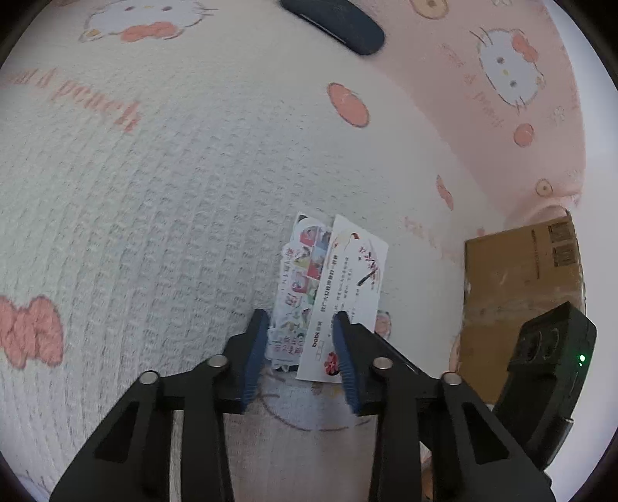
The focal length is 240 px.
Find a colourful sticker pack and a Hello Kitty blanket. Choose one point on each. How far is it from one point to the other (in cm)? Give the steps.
Colourful sticker pack: at (301, 278), depth: about 13.9 cm
Hello Kitty blanket: at (155, 174), depth: about 9.9 cm
Difference in the image plane: about 9.3 cm
Depth difference = 13.9 - 9.9 = 4.0 cm
Distance = sqrt(difference in the image plane^2 + depth difference^2) = sqrt(9.3^2 + 4.0^2) = 10.1 cm
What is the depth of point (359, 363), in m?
0.082
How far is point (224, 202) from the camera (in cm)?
12.0
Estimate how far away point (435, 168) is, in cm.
28.6
